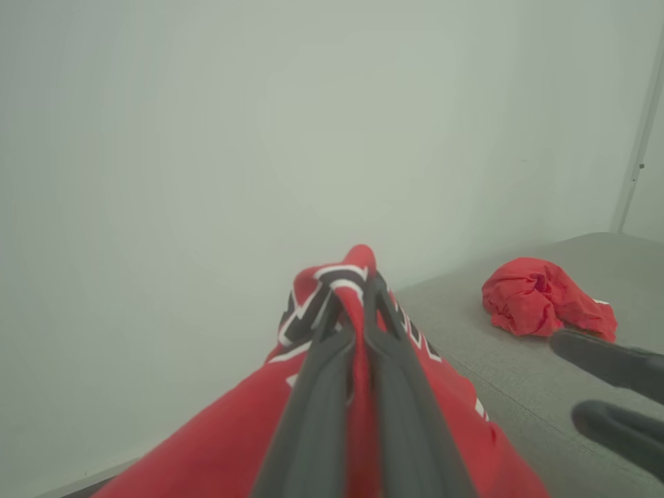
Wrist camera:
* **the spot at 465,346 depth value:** 50 cm
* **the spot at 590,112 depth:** 109 cm
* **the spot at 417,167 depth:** 78 cm
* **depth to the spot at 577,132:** 109 cm
